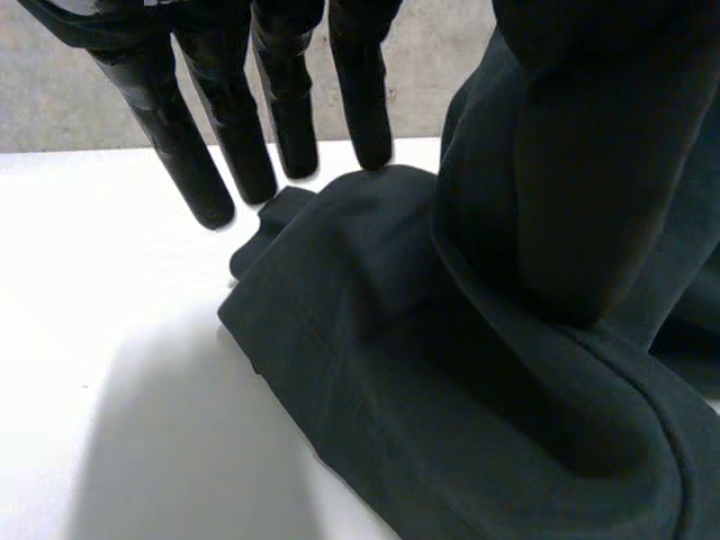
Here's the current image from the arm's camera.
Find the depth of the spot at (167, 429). Looks like 26.9 cm.
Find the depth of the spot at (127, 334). Looks like 32.8 cm.
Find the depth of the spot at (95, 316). Looks like 34.0 cm.
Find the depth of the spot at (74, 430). Looks like 26.4 cm.
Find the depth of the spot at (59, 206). Looks like 47.1 cm.
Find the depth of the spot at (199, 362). Looks like 31.2 cm.
